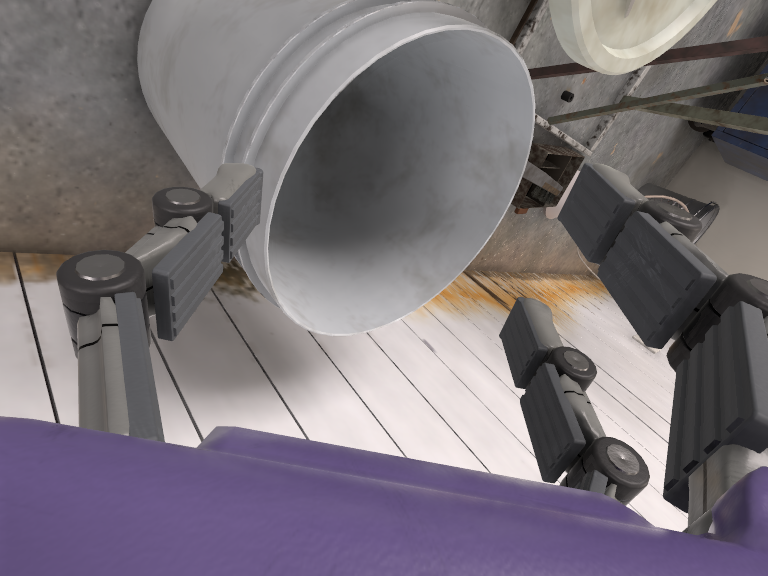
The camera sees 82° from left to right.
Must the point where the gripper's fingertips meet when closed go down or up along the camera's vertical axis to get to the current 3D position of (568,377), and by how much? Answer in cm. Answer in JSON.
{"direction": "down", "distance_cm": 4.2}

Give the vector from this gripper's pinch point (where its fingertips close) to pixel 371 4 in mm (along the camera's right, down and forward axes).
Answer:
(-15, -184, 161)

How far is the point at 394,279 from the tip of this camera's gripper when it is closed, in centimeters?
36.6

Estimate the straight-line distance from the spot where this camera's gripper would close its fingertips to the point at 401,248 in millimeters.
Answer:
389

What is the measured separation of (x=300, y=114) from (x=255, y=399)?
351mm

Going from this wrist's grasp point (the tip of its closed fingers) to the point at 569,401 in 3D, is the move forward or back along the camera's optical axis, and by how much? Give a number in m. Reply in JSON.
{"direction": "back", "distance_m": 0.018}

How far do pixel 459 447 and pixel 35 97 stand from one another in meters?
0.641

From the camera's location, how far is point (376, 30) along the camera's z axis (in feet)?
0.910

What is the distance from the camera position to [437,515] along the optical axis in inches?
1.23

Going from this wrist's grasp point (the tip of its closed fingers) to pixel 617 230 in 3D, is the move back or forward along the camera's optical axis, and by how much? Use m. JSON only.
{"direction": "back", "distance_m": 0.026}

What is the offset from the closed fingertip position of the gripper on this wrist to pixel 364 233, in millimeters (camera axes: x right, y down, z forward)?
(-31, -55, 410)

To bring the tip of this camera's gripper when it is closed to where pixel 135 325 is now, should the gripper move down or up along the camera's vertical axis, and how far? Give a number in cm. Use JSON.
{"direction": "down", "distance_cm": 2.1}

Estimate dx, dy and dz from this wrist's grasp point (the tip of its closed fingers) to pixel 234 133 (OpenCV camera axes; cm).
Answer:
(-10.9, -9.2, 15.8)

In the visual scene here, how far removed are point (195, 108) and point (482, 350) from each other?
2.263 ft

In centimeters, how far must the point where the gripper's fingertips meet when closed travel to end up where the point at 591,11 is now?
26.8

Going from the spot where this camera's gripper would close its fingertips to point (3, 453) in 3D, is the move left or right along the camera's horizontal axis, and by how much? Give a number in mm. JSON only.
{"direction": "left", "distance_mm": 30}

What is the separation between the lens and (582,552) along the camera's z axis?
1.22 inches

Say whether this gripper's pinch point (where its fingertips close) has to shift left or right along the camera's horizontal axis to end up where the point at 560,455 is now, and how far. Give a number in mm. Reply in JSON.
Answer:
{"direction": "right", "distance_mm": 42}

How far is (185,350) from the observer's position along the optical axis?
523mm

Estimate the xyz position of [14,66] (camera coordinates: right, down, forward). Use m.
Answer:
(-0.363, -0.218, 0.431)
